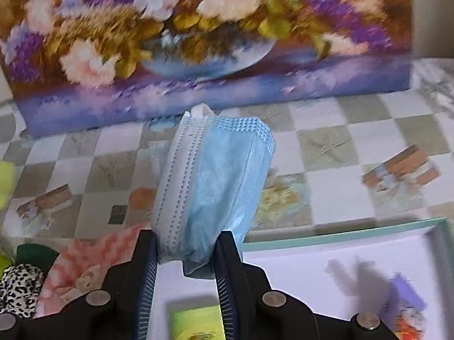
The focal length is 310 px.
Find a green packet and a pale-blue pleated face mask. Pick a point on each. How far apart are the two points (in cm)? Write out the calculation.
Green packet: pixel (197, 329), depth ≈ 22.7 cm
Pale-blue pleated face mask: pixel (217, 164), depth ≈ 12.2 cm
Gap in the image plane ≈ 13.8 cm
Depth gap = 22.7 - 12.2 = 10.5 cm
Total distance = sqrt(gap in the image plane^2 + depth gap^2) = sqrt(13.8^2 + 10.5^2) = 17.3 cm
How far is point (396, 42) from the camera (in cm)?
31.5
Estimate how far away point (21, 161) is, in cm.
46.1
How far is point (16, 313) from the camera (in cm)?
23.6
